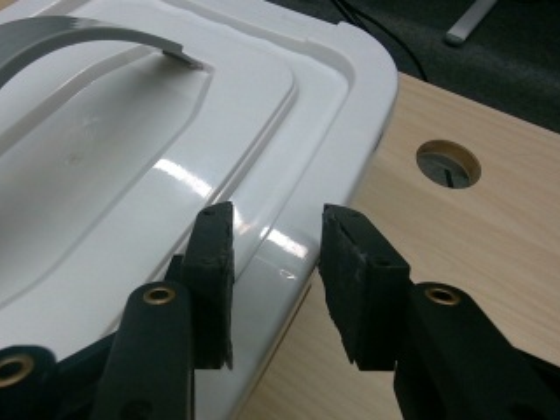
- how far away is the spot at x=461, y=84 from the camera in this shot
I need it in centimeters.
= 136.1
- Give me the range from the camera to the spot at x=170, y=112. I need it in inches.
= 7.0
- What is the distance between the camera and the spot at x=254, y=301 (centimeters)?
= 10.3
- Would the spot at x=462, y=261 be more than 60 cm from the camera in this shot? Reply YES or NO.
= NO
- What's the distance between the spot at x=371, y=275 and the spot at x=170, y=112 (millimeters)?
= 137
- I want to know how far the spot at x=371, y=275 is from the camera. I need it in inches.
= 3.0
